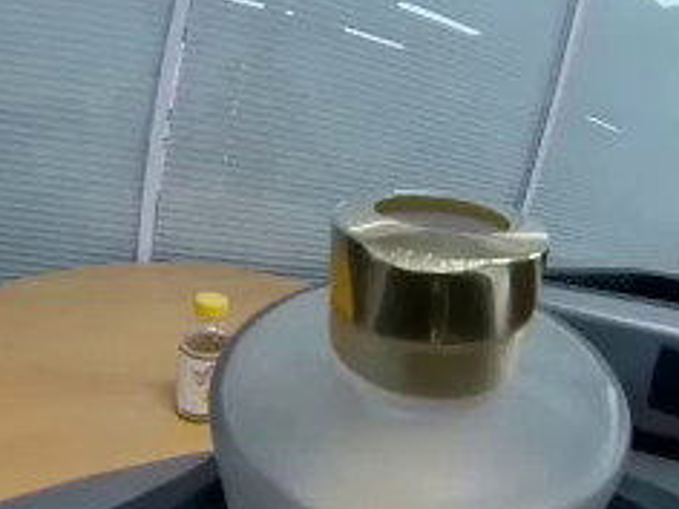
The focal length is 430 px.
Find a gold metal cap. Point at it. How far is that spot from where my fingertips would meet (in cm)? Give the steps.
Where the fingertips would meet: pixel (436, 441), depth: about 11.0 cm
Gold metal cap: pixel (435, 280), depth: about 4.4 cm
Ahead = object depth - fingertip depth = 4.4 - 11.0 = -6.6 cm
Right of the fingertips: about -0.5 cm
Down from the fingertips: about -4.9 cm
Distance = sqrt(ahead^2 + right^2 + down^2) = sqrt((-6.6)^2 + (-0.5)^2 + (-4.9)^2) = 8.2 cm
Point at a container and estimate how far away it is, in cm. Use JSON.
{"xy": [421, 444], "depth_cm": 5.1}
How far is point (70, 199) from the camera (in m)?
0.873
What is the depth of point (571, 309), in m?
0.111
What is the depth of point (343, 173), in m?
1.132
